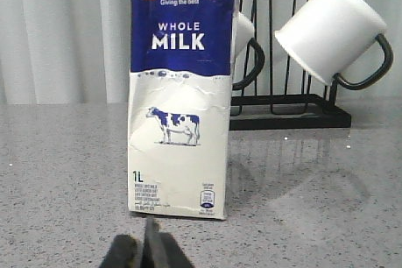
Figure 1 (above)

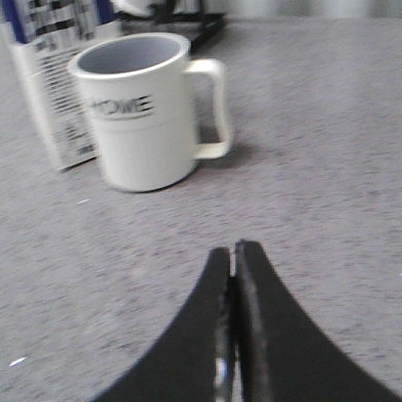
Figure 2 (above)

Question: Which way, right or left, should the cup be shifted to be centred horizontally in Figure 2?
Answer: right

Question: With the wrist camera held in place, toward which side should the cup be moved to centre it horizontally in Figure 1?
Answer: left

